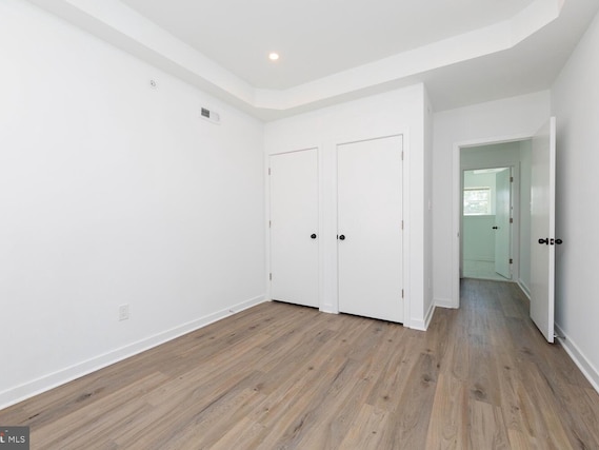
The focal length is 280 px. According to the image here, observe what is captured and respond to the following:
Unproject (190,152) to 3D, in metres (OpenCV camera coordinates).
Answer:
(-1.12, -0.74, 2.84)

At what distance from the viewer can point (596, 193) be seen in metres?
1.96

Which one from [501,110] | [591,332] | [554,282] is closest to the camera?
[591,332]

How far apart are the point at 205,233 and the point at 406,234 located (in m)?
2.15

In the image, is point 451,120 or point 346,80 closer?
point 346,80

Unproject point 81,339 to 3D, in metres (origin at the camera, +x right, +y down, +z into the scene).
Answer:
(-1.61, 0.85, 2.02)

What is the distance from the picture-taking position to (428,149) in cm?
331

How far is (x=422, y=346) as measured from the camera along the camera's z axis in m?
2.54

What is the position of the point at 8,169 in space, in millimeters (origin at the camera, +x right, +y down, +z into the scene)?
(-1792, -343, 1685)

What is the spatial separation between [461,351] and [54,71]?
12.4 ft

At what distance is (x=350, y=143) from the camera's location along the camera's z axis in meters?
3.28

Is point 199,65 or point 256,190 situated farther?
point 256,190

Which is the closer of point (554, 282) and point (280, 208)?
point (554, 282)

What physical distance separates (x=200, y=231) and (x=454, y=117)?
3424 mm

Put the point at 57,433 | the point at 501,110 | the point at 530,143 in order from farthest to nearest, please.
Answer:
the point at 530,143, the point at 501,110, the point at 57,433

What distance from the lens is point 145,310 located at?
2.45 m

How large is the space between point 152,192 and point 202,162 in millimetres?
677

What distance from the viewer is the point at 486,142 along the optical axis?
3475 mm

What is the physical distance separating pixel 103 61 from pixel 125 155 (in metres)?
0.71

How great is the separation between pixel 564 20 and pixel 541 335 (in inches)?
104

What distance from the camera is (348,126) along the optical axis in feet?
10.8

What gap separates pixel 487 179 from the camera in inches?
304

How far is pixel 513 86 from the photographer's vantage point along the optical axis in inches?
120
